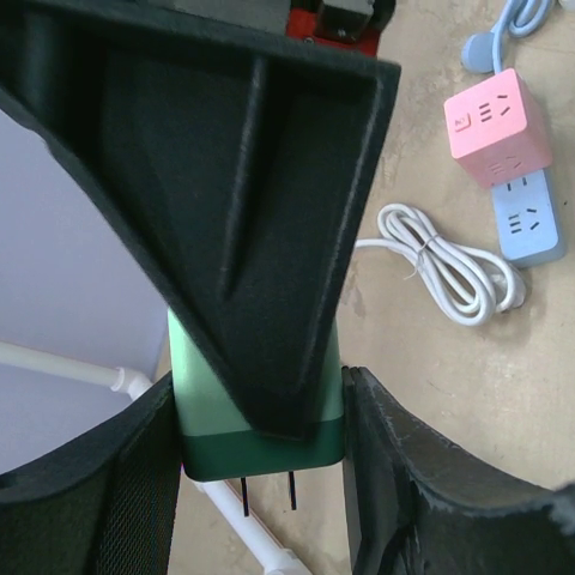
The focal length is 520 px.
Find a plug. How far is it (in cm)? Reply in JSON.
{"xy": [531, 240], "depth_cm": 40.1}
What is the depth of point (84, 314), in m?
0.694
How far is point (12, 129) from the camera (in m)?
0.628
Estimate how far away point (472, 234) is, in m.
0.468
